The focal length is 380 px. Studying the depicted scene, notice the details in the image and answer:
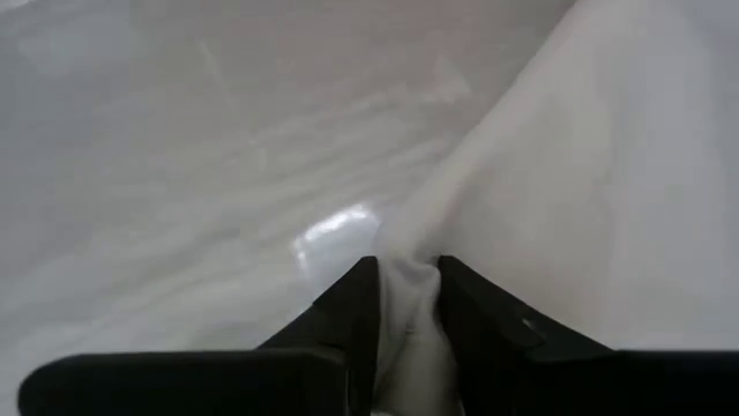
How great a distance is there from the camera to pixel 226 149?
12.7 cm

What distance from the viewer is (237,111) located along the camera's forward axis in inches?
5.06

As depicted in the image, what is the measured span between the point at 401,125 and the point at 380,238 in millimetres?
40

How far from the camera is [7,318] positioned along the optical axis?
0.385 feet

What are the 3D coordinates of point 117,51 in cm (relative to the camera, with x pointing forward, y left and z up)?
(13.5, 9.3, 5.8)

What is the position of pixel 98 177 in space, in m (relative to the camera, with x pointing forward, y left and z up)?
(0.127, 0.094, 0.012)

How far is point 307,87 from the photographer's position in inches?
5.21

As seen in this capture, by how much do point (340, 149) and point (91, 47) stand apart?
0.326ft

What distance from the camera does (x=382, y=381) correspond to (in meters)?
0.109

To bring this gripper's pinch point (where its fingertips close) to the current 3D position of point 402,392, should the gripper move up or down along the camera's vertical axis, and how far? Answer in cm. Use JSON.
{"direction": "down", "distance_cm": 3.3}

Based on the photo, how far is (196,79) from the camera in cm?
13.1

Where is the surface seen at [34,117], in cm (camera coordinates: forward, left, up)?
(13.0, 11.9, 3.3)

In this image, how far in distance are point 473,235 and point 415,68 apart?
0.207 ft

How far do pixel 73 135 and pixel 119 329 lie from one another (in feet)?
0.228

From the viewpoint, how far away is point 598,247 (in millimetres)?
125

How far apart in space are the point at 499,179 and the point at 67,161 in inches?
5.84

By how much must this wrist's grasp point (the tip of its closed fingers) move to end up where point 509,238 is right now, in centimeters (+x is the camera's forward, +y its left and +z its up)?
(1.4, -3.5, 1.0)

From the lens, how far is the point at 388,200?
0.126 m

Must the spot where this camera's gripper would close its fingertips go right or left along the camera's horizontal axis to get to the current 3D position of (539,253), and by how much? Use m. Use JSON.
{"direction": "right", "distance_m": 0.045}

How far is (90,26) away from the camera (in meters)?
0.136

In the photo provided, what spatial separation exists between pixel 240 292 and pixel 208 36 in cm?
9.2

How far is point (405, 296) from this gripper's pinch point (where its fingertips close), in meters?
0.007
